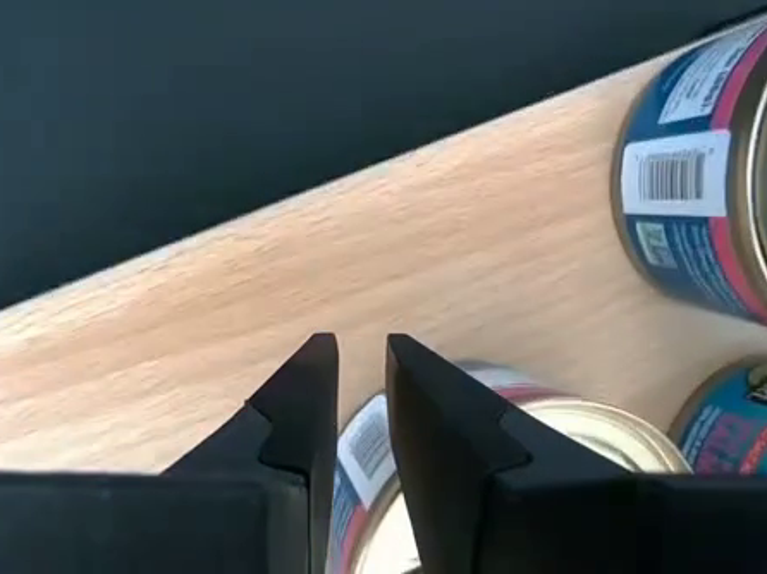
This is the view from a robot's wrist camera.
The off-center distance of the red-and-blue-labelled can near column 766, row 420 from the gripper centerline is eleven centimetres right.
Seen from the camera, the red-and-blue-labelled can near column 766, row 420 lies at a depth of fifteen centimetres.
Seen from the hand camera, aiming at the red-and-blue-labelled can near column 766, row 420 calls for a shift down.
